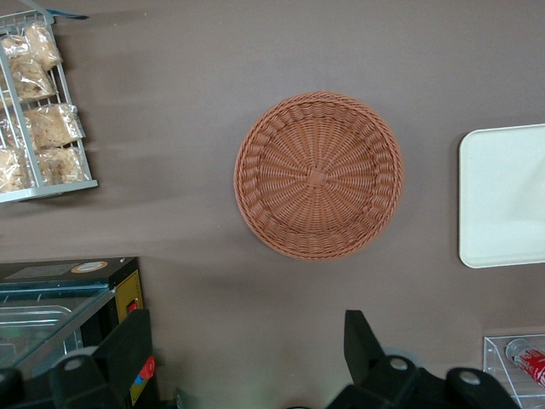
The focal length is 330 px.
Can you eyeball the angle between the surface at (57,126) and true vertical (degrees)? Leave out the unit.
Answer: 89
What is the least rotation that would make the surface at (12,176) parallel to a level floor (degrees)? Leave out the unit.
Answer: 1
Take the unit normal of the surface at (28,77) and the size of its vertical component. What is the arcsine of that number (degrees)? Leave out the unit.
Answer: 64
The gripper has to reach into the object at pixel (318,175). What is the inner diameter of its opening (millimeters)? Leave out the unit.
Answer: 267
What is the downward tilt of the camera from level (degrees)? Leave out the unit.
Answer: 81
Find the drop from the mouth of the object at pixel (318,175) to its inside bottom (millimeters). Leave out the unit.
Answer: 46
